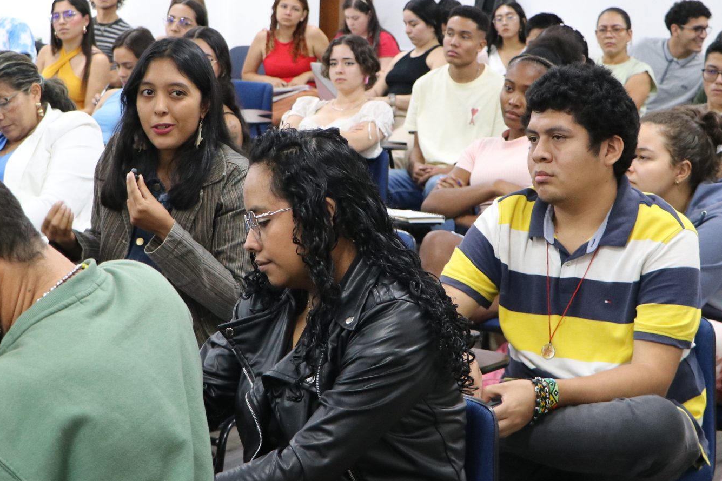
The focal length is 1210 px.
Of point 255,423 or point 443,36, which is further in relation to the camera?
point 443,36

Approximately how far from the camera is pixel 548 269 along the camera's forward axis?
2.50 m

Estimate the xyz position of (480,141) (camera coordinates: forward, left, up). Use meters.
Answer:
(4.66, -0.46, 0.38)

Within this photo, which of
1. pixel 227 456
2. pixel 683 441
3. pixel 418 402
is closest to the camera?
pixel 418 402

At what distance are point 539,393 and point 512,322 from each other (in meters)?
0.31

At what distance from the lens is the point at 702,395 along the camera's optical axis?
2540mm

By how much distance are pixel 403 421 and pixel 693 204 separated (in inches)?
57.7

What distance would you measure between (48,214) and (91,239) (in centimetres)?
12

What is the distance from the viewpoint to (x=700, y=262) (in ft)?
8.60

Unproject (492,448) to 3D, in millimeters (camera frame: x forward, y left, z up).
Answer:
(1937, -207, -328)

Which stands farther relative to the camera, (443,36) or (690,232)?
(443,36)

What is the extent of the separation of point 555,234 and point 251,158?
753 mm

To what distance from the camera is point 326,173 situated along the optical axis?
1.97m

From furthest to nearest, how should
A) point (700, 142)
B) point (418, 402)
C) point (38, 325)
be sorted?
point (700, 142) → point (418, 402) → point (38, 325)

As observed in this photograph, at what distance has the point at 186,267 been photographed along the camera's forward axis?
2.72 metres

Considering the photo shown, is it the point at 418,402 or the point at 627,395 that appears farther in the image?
the point at 627,395

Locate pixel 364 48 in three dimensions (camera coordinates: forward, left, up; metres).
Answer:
(5.62, -0.01, 0.90)

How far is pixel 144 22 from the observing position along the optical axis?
936cm

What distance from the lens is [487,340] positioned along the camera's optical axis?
14.5ft

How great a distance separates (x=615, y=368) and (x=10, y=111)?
2.02 meters

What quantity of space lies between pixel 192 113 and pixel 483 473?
1.35 meters

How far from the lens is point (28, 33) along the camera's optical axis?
700 centimetres

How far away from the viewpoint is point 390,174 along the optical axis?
550 cm
